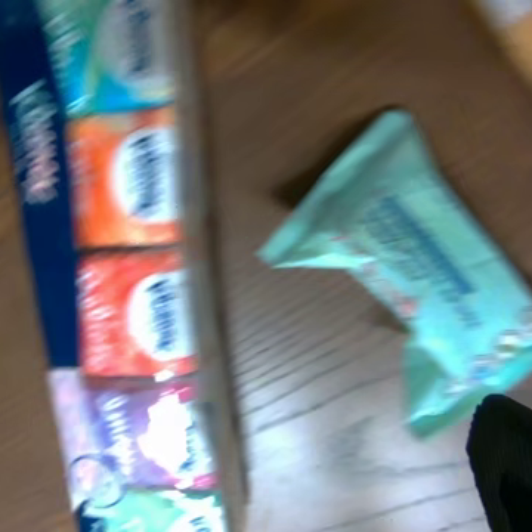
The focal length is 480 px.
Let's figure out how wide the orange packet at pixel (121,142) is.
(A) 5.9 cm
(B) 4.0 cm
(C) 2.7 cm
B
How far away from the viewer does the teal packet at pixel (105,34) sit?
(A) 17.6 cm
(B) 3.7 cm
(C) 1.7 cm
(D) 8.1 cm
A
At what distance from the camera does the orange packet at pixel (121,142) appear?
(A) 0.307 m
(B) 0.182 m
B
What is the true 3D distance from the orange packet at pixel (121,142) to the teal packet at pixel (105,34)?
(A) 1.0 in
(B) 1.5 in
B
